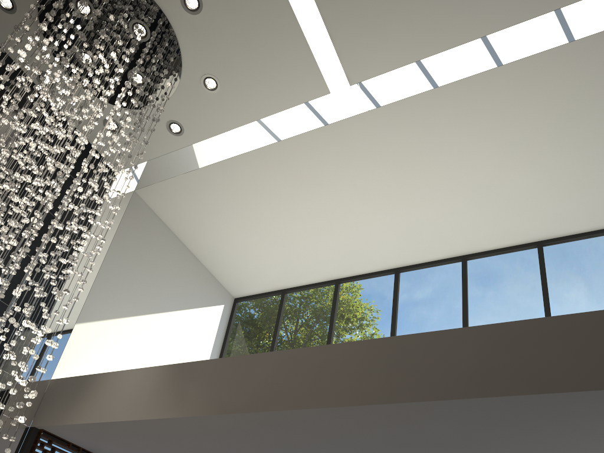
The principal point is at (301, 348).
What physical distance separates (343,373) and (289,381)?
0.41 metres

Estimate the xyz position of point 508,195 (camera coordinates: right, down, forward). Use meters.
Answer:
(2.25, -1.66, 5.52)

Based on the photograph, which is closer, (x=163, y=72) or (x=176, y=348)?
(x=163, y=72)

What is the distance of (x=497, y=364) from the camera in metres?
2.98

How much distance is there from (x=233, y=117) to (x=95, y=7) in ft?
4.80

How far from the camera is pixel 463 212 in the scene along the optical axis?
5.82 m

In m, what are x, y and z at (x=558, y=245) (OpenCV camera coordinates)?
(2.98, -1.20, 5.91)

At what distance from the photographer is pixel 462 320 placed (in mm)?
5968

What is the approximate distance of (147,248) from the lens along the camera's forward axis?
251 inches

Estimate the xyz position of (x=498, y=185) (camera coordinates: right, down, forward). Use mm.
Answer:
(2100, -1742, 5431)

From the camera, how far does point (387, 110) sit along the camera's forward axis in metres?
4.87

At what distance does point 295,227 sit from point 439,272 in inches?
75.2

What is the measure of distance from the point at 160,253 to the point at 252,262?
1264 mm

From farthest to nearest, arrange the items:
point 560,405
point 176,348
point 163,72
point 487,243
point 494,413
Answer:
point 176,348, point 487,243, point 163,72, point 494,413, point 560,405

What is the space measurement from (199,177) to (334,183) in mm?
1594

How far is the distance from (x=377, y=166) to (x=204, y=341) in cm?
335

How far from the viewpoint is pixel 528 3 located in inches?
155

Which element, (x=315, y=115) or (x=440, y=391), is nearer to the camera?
(x=440, y=391)

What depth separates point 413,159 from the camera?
5.31 m

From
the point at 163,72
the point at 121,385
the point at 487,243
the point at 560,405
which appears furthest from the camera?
the point at 487,243

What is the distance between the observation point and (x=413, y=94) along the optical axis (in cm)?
470

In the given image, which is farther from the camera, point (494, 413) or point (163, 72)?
point (163, 72)

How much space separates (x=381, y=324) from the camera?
6470 millimetres
